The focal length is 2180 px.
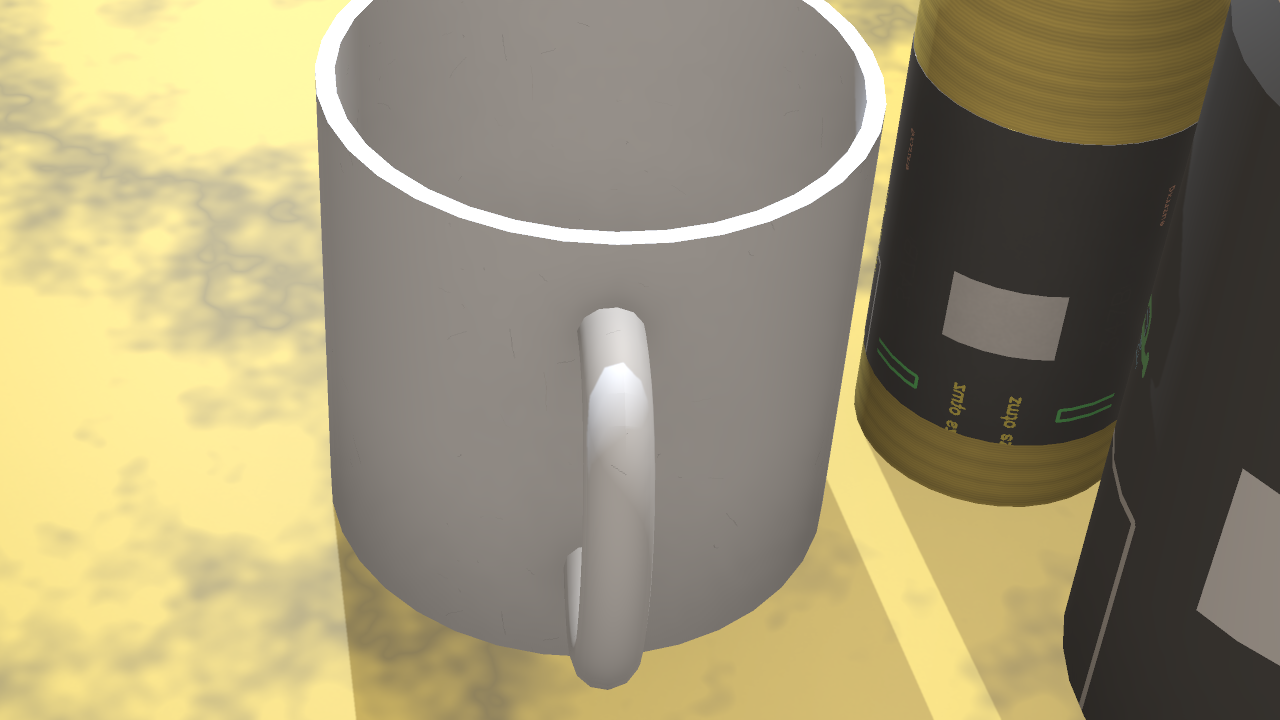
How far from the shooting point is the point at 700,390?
1.069 feet

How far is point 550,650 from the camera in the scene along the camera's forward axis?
358 millimetres

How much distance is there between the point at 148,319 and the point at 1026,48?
0.18 metres

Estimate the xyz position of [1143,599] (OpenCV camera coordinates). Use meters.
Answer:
(0.074, 0.035, 0.323)

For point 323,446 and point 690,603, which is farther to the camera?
point 323,446

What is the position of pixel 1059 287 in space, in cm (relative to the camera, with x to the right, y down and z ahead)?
(6.9, -1.2, 36.0)

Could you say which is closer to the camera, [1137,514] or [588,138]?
[1137,514]

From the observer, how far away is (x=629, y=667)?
0.31 meters

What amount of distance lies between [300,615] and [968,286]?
12.4 centimetres

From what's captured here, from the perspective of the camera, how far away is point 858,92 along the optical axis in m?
0.34

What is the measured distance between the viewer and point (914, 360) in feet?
1.25

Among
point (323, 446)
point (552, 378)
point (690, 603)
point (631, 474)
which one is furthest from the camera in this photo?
point (323, 446)

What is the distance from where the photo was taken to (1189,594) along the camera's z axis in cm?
31.2

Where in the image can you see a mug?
(543, 306)

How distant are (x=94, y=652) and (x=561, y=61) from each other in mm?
128

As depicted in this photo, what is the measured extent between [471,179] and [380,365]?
0.219 ft

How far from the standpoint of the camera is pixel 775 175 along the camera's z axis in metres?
0.38

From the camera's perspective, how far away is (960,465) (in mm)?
388
